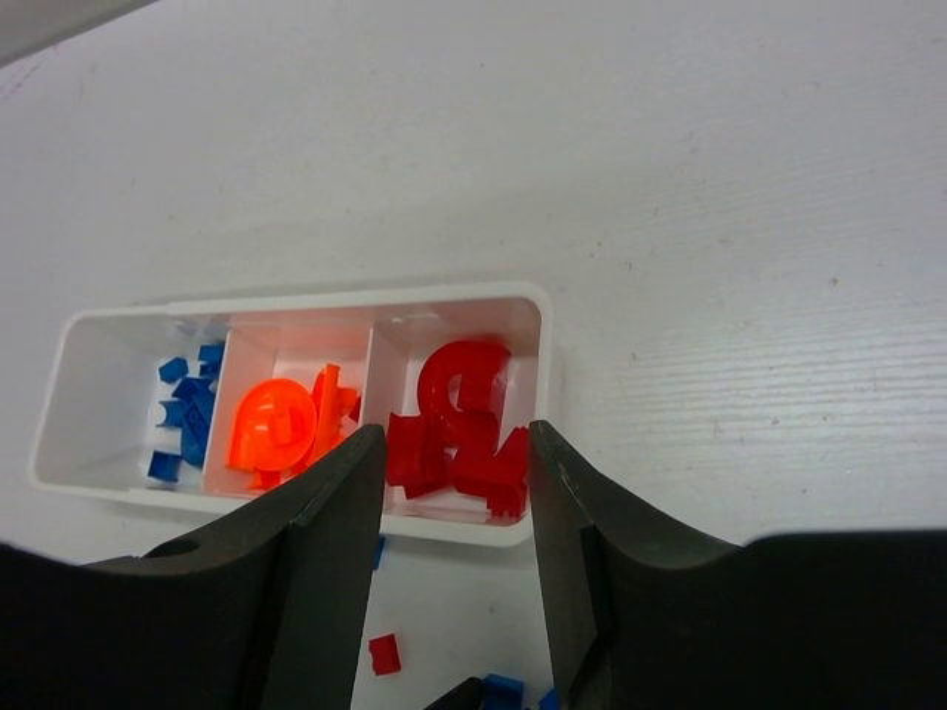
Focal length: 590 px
In this image, how far are the gripper's fingertips from the small red plastic brick seen at (386, 661)?
0.172 m

how far is the hand from the blue lego seen at (172, 370) at the finger tips
0.276 m

